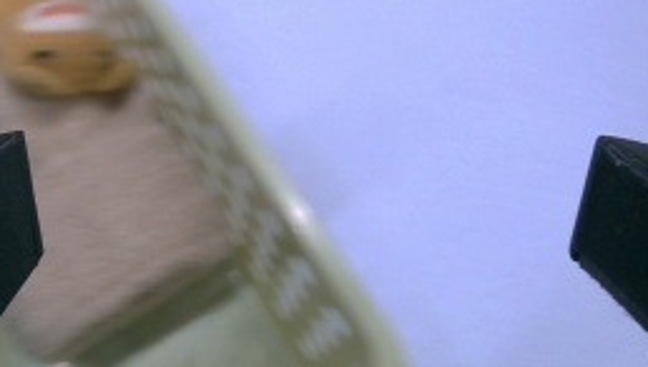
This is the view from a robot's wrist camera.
- How far is the beige cloth at pixel column 104, row 204 to pixel column 219, row 76 (centimetres)?
- 8.2 cm.
- Give the depth of pixel column 247, row 335 relative to the camera. [centimetres]
- 19.6 cm.
- Depth check: is pixel column 521, row 267 in front of the beige cloth at pixel column 104, row 204 from the camera's point of view?
- No.
- Depth reading at pixel column 588, row 84 (centimetres)?
- 26.6 cm.
- From where this photo was taken, how far away is pixel column 440, row 172 (centimetres)?
- 23.6 cm.
- What's the distance to pixel column 488, row 262 from the camera position (centimetres)?
- 22.3 cm.
- Between pixel column 488, row 262 and pixel column 440, row 172, what's the distance (centimetres)?
- 4.1 cm.
